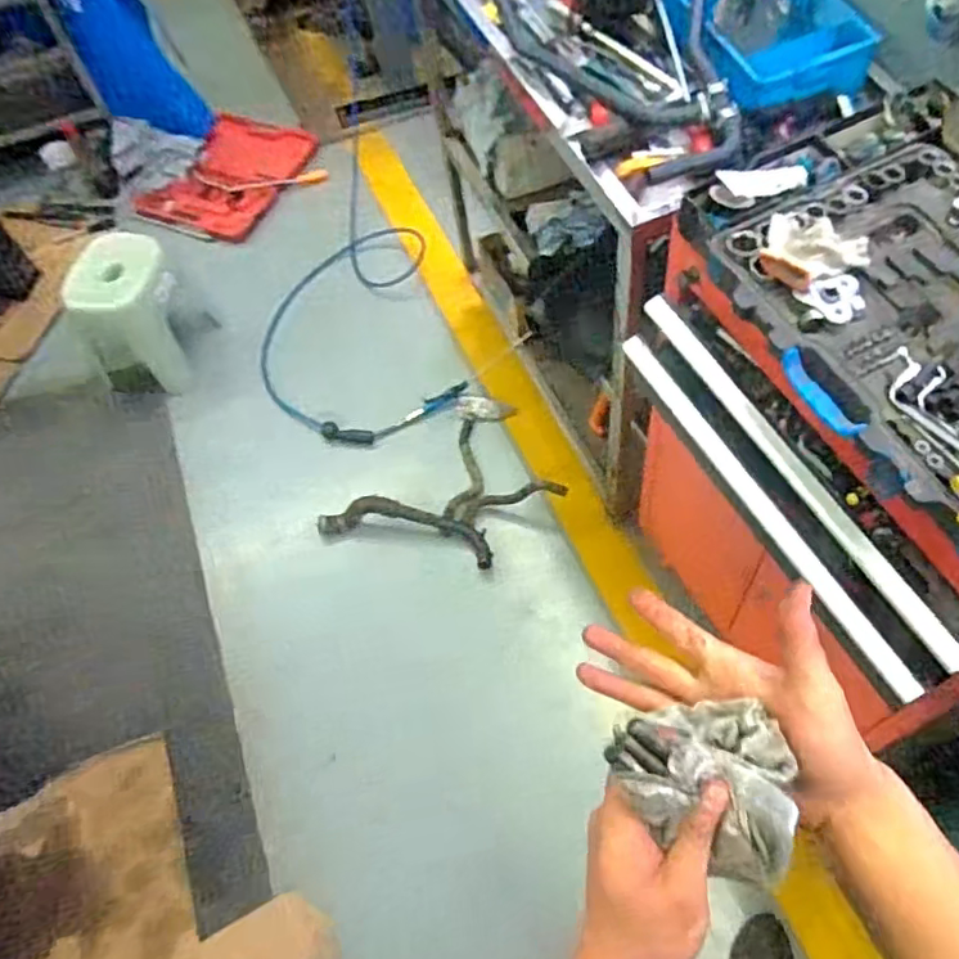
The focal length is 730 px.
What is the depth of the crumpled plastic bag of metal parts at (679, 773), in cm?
41.1
